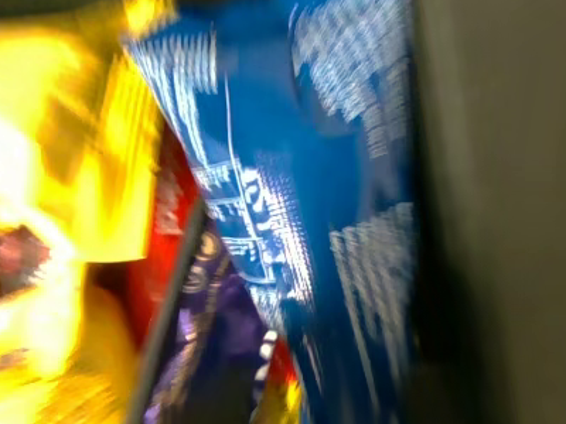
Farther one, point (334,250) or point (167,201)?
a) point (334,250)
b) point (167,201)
b

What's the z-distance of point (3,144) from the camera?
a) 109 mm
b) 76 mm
a

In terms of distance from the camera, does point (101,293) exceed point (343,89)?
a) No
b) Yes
b

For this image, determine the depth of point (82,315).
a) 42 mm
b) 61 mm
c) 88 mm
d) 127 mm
d

